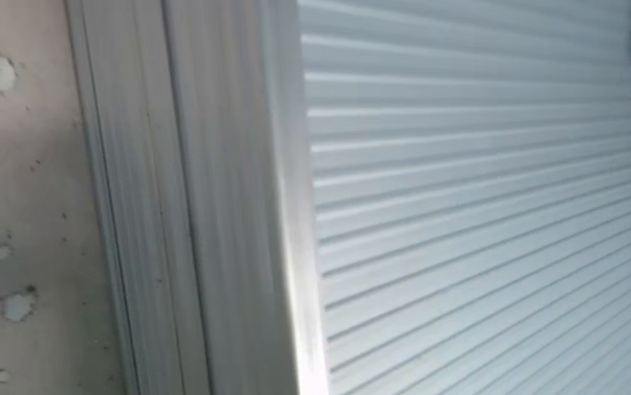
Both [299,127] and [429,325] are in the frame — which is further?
[429,325]

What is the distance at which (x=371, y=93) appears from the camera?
0.087m

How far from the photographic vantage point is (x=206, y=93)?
76mm

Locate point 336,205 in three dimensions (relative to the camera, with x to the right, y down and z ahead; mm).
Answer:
(3, 2, 80)

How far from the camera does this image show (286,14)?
71mm

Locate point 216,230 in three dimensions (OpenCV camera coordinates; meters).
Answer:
(-0.016, 0.005, 0.078)

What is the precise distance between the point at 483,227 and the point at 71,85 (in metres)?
0.098

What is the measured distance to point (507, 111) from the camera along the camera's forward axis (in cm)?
12.3

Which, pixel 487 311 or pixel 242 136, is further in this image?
pixel 487 311

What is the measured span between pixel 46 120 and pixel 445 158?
8.6 cm

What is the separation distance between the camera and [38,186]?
4.06 inches

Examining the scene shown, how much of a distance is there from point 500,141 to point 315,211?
2.41 inches

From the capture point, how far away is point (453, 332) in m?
0.105

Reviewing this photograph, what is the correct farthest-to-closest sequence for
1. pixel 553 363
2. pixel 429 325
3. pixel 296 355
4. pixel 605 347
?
pixel 605 347 → pixel 553 363 → pixel 429 325 → pixel 296 355

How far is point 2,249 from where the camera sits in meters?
0.097

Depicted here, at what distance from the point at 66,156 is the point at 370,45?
2.82 inches

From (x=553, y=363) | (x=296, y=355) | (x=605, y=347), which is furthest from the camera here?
(x=605, y=347)

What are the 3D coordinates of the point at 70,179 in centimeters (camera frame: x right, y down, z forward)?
(-5.8, -0.4, 10.9)

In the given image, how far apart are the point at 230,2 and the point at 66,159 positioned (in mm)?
63

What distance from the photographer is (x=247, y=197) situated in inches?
2.85

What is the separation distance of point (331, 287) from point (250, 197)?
19 millimetres

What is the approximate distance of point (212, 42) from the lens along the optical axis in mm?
73
